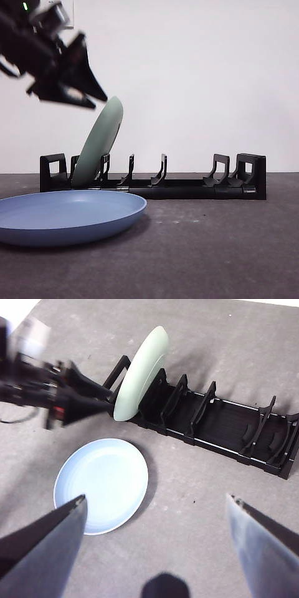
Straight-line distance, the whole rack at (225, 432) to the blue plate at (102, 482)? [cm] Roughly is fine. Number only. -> 27
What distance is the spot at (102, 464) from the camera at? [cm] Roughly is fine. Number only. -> 61
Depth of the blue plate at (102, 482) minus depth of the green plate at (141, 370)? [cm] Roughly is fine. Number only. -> 12
